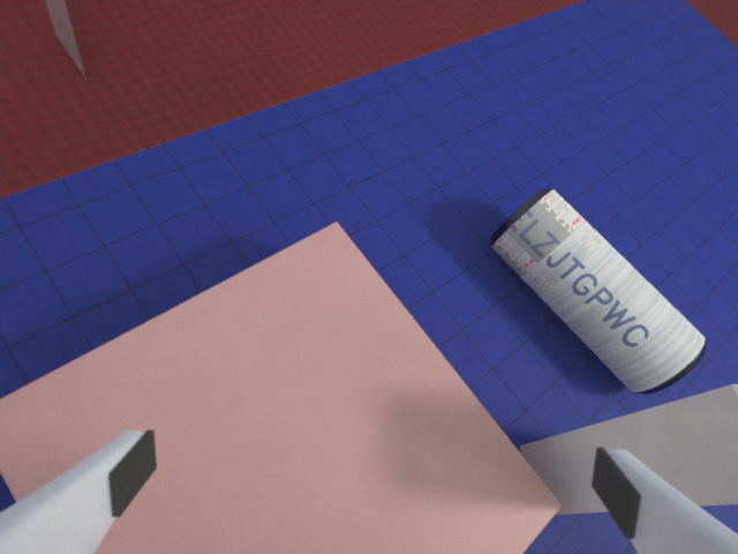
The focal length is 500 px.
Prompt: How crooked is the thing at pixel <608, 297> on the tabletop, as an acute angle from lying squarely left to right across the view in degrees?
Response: about 47 deg

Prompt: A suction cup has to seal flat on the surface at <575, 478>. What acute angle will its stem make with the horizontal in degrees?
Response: about 0 deg

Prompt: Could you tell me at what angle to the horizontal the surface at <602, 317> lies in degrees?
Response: about 63 deg

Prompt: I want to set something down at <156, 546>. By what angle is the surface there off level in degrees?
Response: about 0 deg

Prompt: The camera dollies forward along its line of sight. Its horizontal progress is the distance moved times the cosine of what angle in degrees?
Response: about 59 deg

